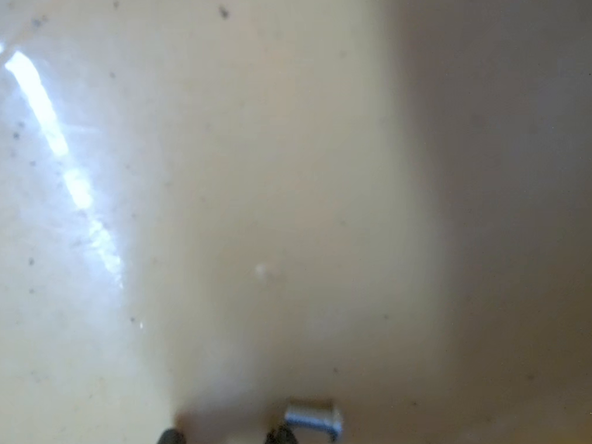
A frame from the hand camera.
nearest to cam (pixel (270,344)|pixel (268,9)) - Pixel (268,9)
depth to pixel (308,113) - 6.9 cm
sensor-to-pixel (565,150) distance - 8.0 cm
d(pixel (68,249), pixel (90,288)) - 0.9 cm
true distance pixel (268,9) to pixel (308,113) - 1.6 cm
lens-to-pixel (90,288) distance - 7.4 cm
